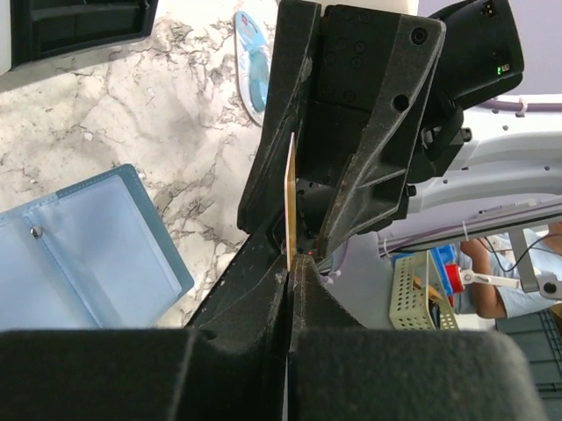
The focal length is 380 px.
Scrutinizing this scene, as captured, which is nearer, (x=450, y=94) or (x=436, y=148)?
(x=450, y=94)

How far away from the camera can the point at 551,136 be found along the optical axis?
1.066ft

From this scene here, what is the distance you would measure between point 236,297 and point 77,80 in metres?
0.218

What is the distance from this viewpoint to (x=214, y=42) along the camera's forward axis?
17.16 inches

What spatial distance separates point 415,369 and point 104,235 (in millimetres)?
247

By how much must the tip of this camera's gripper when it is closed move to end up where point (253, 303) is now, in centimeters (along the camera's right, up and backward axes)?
(-1.1, -0.2, 5.6)

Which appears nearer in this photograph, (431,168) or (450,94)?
(450,94)

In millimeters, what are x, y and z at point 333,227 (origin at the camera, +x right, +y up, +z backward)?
(22, -7, -160)

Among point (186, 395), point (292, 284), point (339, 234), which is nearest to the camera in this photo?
point (186, 395)

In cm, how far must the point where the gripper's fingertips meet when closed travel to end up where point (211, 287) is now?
20.0

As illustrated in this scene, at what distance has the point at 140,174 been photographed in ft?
0.974

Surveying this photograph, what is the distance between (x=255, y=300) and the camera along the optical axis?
0.316 feet

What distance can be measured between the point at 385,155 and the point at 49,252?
7.51 inches

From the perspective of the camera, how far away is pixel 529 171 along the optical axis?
38.4 cm

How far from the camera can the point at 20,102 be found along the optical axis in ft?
0.760

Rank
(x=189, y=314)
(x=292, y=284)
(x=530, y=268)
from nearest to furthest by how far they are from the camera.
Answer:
(x=292, y=284) → (x=189, y=314) → (x=530, y=268)

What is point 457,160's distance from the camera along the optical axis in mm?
335

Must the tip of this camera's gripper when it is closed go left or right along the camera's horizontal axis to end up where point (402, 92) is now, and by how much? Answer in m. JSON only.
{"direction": "right", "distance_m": 0.053}

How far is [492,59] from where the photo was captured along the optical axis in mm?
239

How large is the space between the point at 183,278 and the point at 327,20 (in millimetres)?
204

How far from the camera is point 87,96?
272 mm

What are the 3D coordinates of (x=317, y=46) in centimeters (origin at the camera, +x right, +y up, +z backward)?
(2.0, 8.7, -20.2)

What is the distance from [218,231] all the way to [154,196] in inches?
2.98

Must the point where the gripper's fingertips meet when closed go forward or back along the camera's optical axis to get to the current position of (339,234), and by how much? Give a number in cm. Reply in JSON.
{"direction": "forward", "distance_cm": 2.0}

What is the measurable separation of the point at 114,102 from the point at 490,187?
377mm

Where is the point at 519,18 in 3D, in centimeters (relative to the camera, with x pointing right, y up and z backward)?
(36.8, 29.7, -55.8)

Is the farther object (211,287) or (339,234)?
(211,287)
